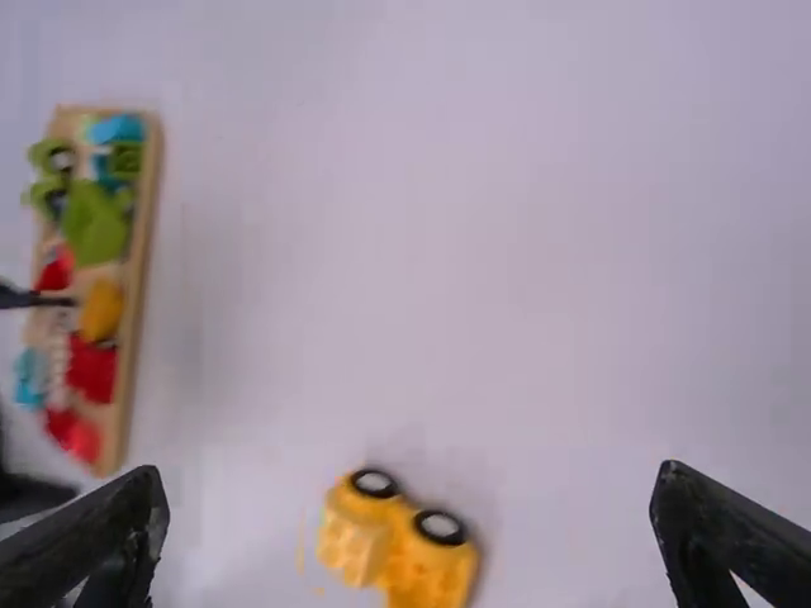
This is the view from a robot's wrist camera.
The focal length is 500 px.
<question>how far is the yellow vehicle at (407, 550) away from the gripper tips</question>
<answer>roughly 0.192 metres</answer>
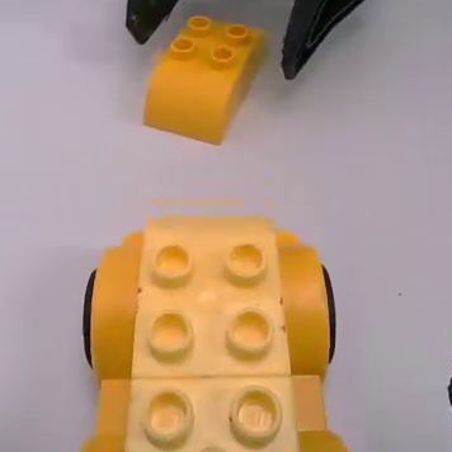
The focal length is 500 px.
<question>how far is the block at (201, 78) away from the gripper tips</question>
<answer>roughly 0.119 metres</answer>
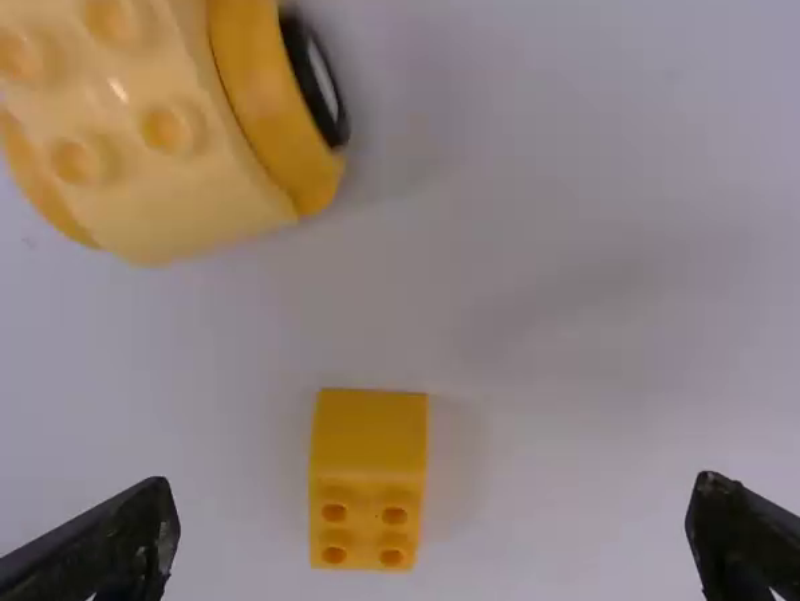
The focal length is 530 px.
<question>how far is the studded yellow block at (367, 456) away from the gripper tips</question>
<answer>roughly 0.051 metres</answer>
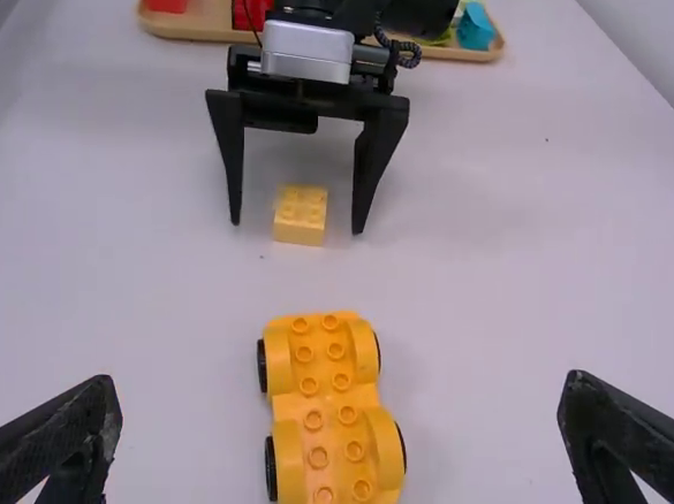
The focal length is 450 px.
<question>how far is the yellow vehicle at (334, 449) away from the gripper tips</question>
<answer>roughly 0.126 metres</answer>
